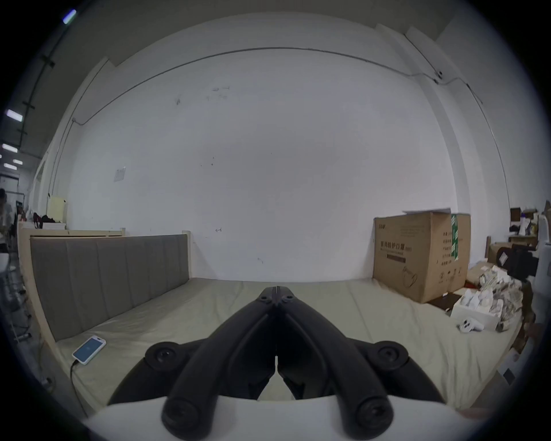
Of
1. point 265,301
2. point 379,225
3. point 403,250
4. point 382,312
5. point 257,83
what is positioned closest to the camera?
point 265,301

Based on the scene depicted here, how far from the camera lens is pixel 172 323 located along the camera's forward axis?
0.504m

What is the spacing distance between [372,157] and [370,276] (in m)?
1.024

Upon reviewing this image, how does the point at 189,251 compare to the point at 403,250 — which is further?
the point at 189,251

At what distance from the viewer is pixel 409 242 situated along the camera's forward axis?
755 millimetres

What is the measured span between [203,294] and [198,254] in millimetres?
440

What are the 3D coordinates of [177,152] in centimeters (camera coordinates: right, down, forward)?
(-92.8, -65.4, 127.4)

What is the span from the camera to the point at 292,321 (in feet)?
0.237

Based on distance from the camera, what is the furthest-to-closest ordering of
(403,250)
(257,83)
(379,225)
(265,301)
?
(257,83)
(379,225)
(403,250)
(265,301)

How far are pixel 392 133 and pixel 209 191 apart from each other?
72.24 inches

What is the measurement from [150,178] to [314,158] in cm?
154.6

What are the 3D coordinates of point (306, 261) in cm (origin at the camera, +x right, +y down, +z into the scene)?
(23.5, 30.8, 119.3)

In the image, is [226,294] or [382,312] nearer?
[382,312]

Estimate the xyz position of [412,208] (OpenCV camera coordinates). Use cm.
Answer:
(128.0, -11.9, 118.0)

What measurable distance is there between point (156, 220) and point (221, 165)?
78.9 centimetres

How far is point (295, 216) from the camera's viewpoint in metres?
1.213

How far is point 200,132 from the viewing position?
1275 millimetres

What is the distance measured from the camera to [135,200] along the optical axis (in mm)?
1261

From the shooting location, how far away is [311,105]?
1.251m

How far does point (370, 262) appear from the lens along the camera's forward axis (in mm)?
1178

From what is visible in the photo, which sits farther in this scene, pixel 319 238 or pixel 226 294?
pixel 319 238

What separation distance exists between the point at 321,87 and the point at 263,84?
1.968 feet

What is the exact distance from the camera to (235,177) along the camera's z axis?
1.241 metres
